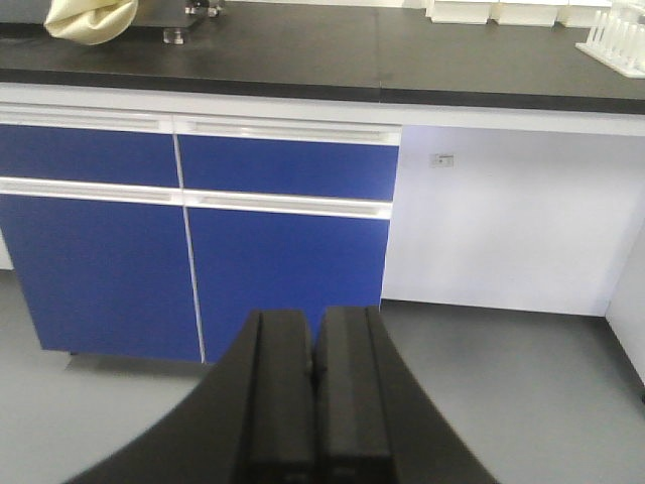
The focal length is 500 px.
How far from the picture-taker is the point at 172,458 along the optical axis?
2.57 inches

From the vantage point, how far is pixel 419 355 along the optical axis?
1.303m

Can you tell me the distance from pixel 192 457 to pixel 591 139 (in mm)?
1292

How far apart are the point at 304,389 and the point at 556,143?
1240 mm

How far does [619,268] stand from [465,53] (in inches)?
30.36

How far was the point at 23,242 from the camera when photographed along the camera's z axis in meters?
1.014

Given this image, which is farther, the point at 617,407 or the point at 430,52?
the point at 617,407

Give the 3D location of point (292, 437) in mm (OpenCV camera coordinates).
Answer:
(-3, 33, 77)

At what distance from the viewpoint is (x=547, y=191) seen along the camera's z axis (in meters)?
1.228

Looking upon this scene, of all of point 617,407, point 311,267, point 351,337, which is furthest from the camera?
point 617,407

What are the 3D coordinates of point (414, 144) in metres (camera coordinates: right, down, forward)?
(0.248, -0.188, 1.201)

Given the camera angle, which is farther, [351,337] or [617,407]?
[617,407]

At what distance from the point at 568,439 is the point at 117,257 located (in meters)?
1.049

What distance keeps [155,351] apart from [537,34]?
1.106m

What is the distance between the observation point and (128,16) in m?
0.892

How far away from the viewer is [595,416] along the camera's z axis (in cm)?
115.8

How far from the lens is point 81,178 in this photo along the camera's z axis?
0.928 metres

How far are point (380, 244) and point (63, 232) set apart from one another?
0.625 metres

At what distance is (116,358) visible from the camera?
1258 mm

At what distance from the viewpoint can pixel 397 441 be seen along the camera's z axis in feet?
0.236

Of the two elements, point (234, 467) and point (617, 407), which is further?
point (617, 407)

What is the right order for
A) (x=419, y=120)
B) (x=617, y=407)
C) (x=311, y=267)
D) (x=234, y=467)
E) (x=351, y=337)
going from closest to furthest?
(x=234, y=467) < (x=351, y=337) < (x=419, y=120) < (x=311, y=267) < (x=617, y=407)

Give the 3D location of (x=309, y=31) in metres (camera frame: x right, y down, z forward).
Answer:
(-0.004, -0.420, 1.098)
